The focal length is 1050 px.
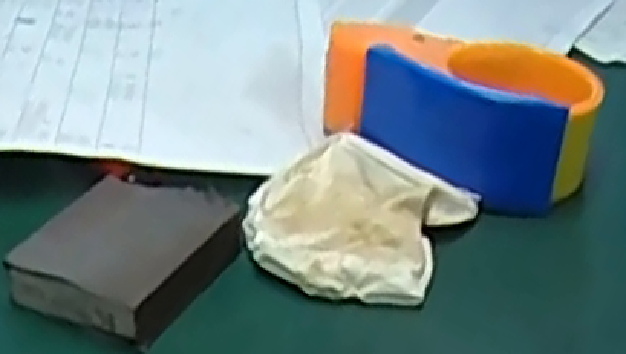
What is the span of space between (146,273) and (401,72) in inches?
6.71

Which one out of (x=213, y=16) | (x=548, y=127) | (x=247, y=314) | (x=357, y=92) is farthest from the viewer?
(x=213, y=16)

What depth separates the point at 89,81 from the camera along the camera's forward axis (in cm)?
57.4

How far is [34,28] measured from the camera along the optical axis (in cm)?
62.8

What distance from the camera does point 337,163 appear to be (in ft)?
1.712

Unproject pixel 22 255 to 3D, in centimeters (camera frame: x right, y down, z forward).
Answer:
(-12.3, 3.3, 43.4)

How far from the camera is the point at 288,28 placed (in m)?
0.634

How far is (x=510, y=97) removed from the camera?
479 mm

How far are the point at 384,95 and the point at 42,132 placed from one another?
0.173 meters

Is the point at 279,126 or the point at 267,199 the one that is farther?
the point at 279,126

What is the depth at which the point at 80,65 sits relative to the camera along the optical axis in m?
0.593

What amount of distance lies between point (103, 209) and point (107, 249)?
0.100ft

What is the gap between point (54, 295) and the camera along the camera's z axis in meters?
0.428

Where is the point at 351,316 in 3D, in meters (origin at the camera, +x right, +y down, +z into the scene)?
(0.016, 0.059, 0.443)

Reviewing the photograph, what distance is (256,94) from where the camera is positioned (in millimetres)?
580

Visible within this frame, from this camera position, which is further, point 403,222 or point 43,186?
point 43,186

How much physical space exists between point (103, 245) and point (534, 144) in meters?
0.207

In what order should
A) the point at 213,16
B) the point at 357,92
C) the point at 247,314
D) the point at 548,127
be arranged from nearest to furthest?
the point at 247,314, the point at 548,127, the point at 357,92, the point at 213,16

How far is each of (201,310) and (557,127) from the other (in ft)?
0.605

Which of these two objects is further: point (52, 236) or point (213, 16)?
point (213, 16)

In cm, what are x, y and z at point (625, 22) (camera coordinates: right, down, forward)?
(21.1, -10.5, 72.6)

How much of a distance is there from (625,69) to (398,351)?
0.297 meters

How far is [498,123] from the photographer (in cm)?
49.9
